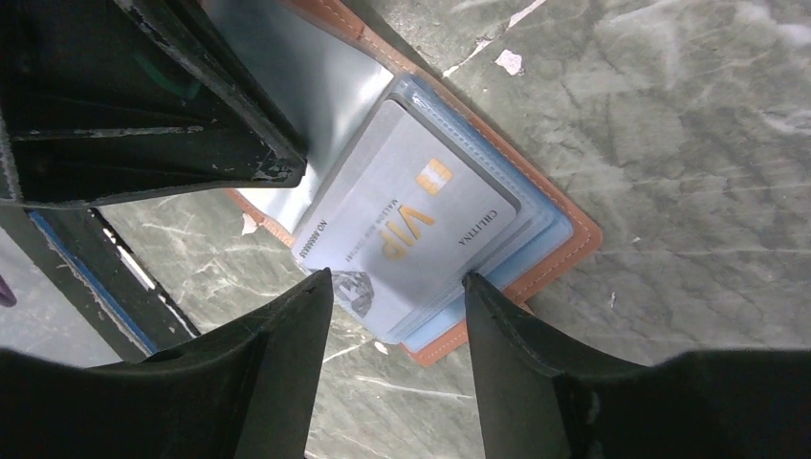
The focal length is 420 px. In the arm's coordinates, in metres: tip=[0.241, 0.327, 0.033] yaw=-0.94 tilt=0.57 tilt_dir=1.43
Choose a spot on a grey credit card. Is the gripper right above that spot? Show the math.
Grey credit card: at (411, 220)
Where the gripper would land: (405, 269)
Offset right in the image ≈ 0.003 m
Offset up in the image ≈ 0.021 m
Image right, in the arm's axes = (cos(yaw), sin(yaw)) = (cos(-0.94), sin(-0.94)) = (0.590, -0.808)
Image up, in the arm's axes = (-sin(yaw), cos(yaw)) = (0.808, 0.590)
Move = offset right × image right + offset up × image up = 0.003 × (0.590, -0.808) + 0.021 × (0.808, 0.590) = (0.019, 0.010) m
Target = tip + move = (0.241, 0.327) + (0.019, 0.010) = (0.260, 0.337) m
Distance to move = √(0.019² + 0.010²) = 0.021 m
Lined up (within 0.02 m)? 0.021 ≥ 0.02, so no
